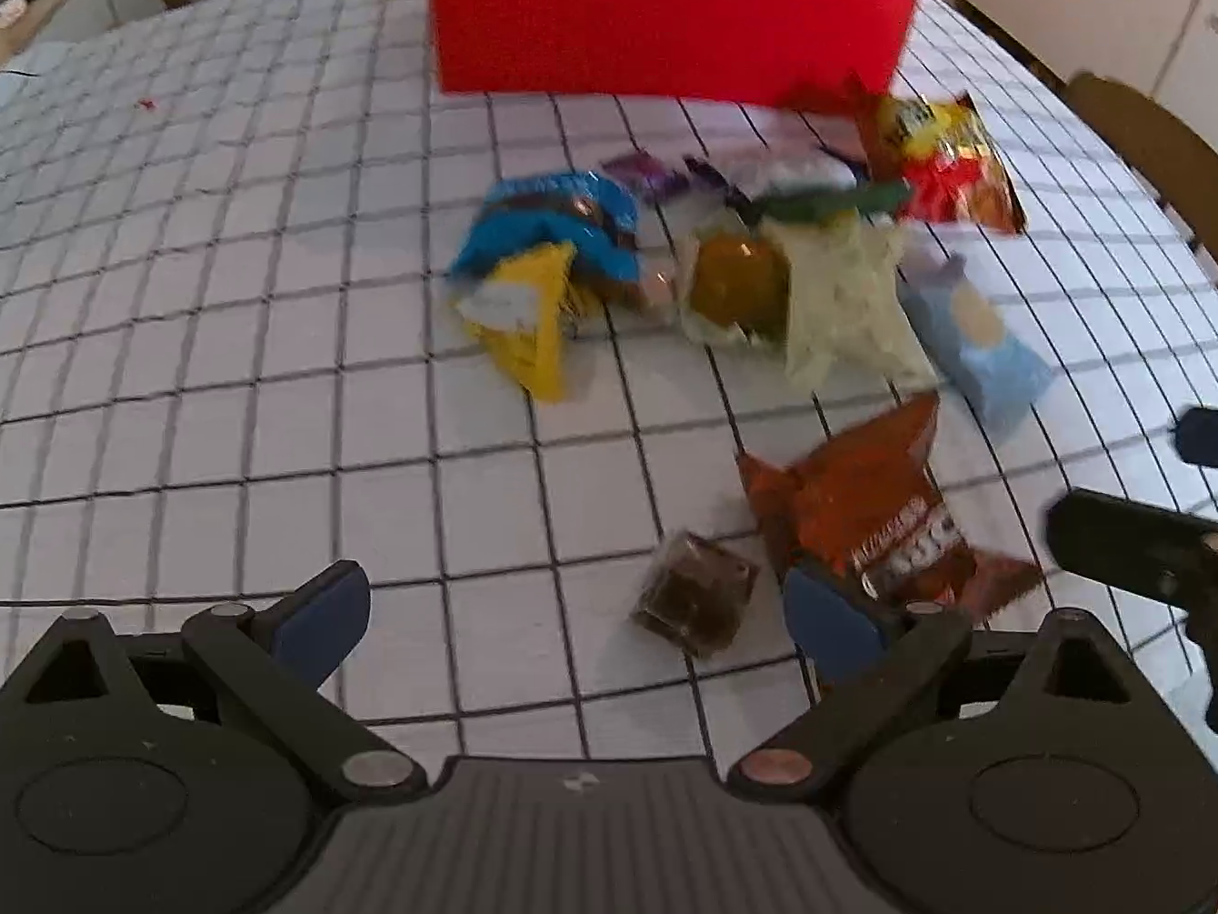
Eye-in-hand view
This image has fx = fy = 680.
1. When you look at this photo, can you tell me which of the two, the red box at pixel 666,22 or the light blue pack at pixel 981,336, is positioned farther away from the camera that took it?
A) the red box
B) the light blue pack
A
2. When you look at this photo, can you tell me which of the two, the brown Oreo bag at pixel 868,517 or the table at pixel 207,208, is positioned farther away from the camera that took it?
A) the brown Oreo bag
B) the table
B
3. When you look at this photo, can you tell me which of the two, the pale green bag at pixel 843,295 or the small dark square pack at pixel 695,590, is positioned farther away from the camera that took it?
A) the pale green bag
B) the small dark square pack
A
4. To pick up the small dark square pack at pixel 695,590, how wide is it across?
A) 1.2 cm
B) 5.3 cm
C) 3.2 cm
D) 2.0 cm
C
